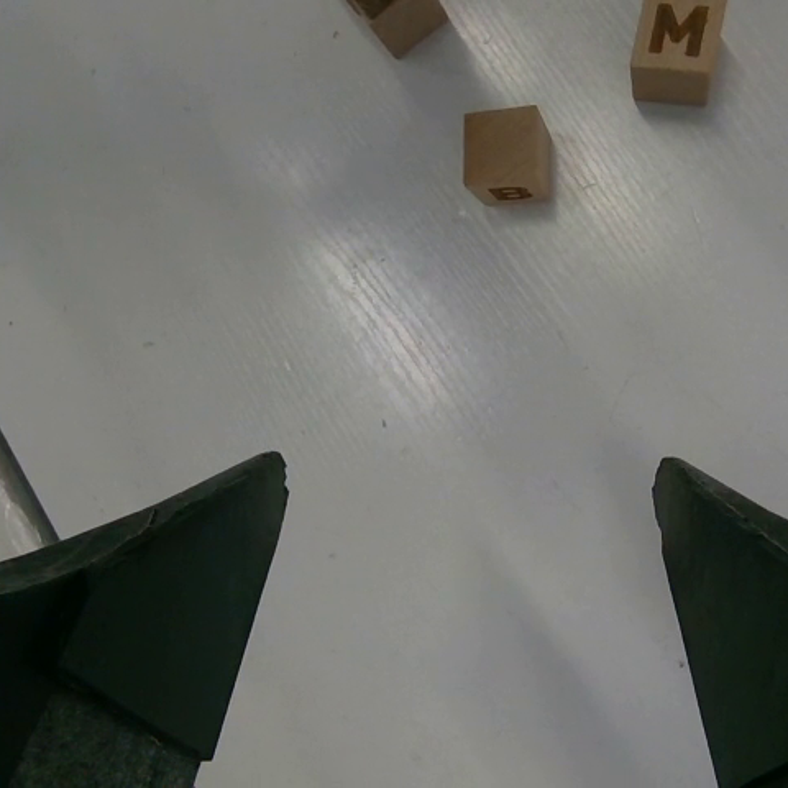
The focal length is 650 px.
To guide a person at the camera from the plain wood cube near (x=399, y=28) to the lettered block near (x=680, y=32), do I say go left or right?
right
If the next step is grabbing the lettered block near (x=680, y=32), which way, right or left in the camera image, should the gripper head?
right
